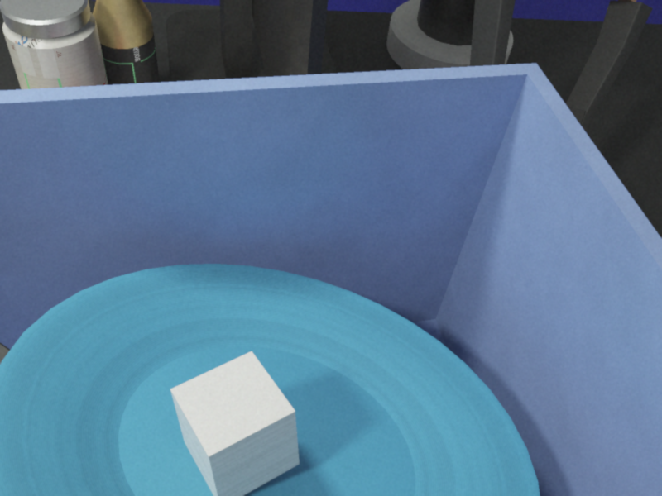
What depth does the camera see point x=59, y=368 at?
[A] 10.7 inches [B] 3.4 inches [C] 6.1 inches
A
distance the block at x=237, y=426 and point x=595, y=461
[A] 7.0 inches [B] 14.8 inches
A
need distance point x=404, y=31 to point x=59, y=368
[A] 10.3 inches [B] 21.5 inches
B
